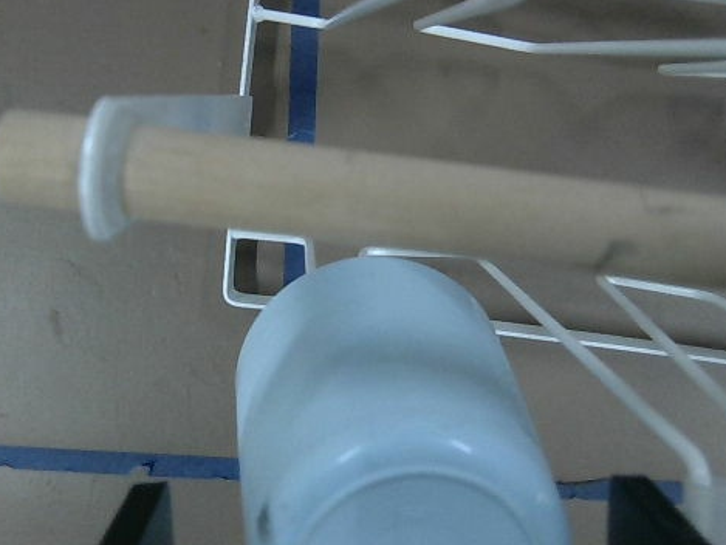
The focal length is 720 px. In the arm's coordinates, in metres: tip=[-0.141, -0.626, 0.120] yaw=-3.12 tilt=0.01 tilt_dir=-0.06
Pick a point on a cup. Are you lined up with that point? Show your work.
Cup: at (398, 466)
Where the gripper would land: (384, 494)
Gap right in the image ~ 0.001 m
Gap up in the image ~ 0.024 m
Image right, in the arm's axes = (cos(yaw), sin(yaw)) = (cos(-3.12), sin(-3.12)) = (-1.000, -0.022)
Image up, in the arm's axes = (-sin(yaw), cos(yaw)) = (0.022, -1.000)
Move = gap right * image right + gap up * image up = 0.001 * (-1.000, -0.022) + 0.024 * (0.022, -1.000) = (0.000, -0.024) m
Goal = tip + move = (-0.141, -0.626) + (0.000, -0.024) = (-0.141, -0.650) m
Length of the move = sqrt(0.000**2 + (-0.024)**2) = 0.024 m
Lined up (within 0.02 m)? 0.024 >= 0.02, so no
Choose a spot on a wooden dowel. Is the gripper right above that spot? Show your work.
Wooden dowel: at (451, 197)
Where the gripper would land: (384, 494)
Gap right in the image ~ 0.007 m
Gap up in the image ~ 0.070 m
Image right, in the arm's axes = (cos(yaw), sin(yaw)) = (cos(-3.12), sin(-3.12)) = (-1.000, -0.022)
Image up, in the arm's axes = (-sin(yaw), cos(yaw)) = (0.022, -1.000)
Move = gap right * image right + gap up * image up = 0.007 * (-1.000, -0.022) + 0.070 * (0.022, -1.000) = (-0.005, -0.070) m
Goal = tip + move = (-0.141, -0.626) + (-0.005, -0.070) = (-0.146, -0.696) m
Length of the move = sqrt((-0.005)**2 + (-0.070)**2) = 0.070 m
Lined up (within 0.02 m)? 0.070 >= 0.02, so no
